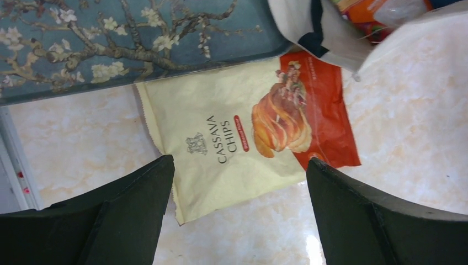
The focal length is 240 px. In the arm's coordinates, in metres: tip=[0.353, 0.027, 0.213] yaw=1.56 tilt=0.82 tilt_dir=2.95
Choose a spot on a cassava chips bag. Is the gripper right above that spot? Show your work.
Cassava chips bag: pixel (237, 138)
Going straight down, the gripper lands at: (213, 138)
Error right in the image ≈ 0.033 m
Error up in the image ≈ -0.001 m
Image right, in the arm's axes = (cos(yaw), sin(yaw)) = (cos(1.56), sin(1.56)) = (0.011, 1.000)
Image up, in the arm's axes = (-sin(yaw), cos(yaw)) = (-1.000, 0.011)
Move = error right × image right + error up × image up = 0.033 × (0.011, 1.000) + (-0.001) × (-1.000, 0.011) = (0.001, 0.033) m
New position = tip + move = (0.353, 0.027) + (0.001, 0.033) = (0.354, 0.060) m
Length of the move = √(0.001² + 0.033²) = 0.033 m
Lined up (within 0.02 m)? 0.033 ≥ 0.02, so no
